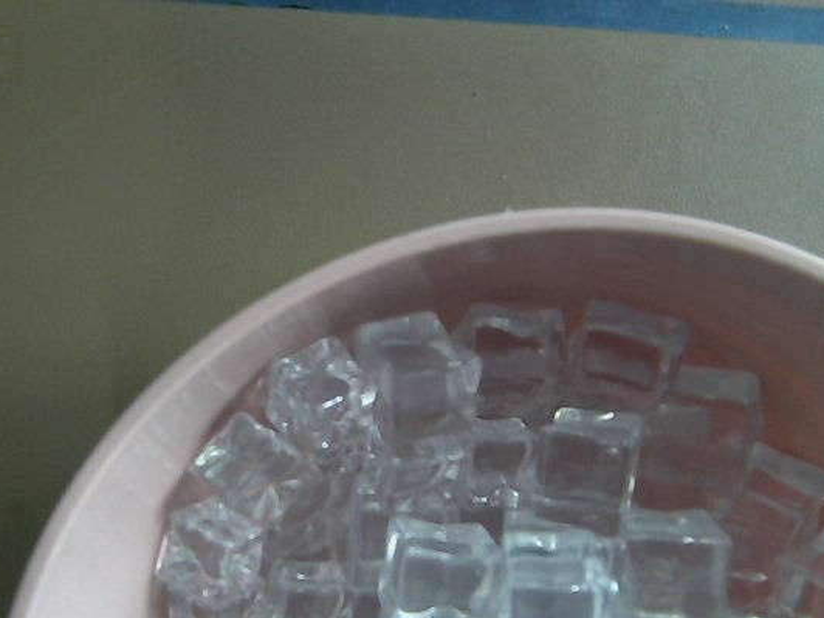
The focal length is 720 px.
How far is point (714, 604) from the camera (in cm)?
16.6
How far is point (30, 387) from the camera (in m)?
0.21
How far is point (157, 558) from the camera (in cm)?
16.8
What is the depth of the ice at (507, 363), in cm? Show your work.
True size ~ 2.5 cm
Edges: (504, 416), (512, 310)
Size in pixels = sqrt((512 - 504)**2 + (416 - 310)**2) = 106 px
Distance = focal length * true size / size in pixels = 720 * 2.5 / 106 = 17.0 cm
